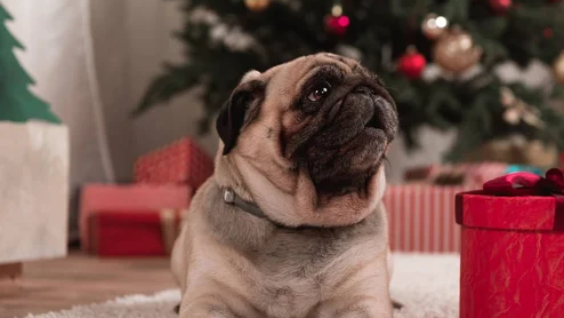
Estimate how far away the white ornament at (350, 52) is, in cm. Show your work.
Edges: (336, 47), (362, 57)
Real span ≈ 13.3 cm
Span in pixels = sqrt((362 - 336)^2 + (57 - 47)^2) = 28 px
Focal length ≈ 830 px
Distance = focal length * real span / span in pixels = 830 * 13.3 / 28 = 394.2 cm
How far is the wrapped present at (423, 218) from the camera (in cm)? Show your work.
Edges: (388, 228), (459, 228)
Real span ≈ 28.5 cm
Span in pixels = 459 - 388 = 71 px
Distance = focal length * real span / span in pixels = 830 * 28.5 / 71 = 333.2 cm
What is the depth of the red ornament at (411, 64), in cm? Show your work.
Edges: (399, 57), (424, 70)
Real span ≈ 11.5 cm
Span in pixels = sqrt((424 - 399)^2 + (70 - 57)^2) = 28 px
Distance = focal length * real span / span in pixels = 830 * 11.5 / 28 = 340.9 cm
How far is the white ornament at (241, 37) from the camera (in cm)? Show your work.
Edges: (226, 32), (253, 47)
Real span ≈ 17.0 cm
Span in pixels = sqrt((253 - 226)^2 + (47 - 32)^2) = 31 px
Distance = focal length * real span / span in pixels = 830 * 17.0 / 31 = 455.2 cm
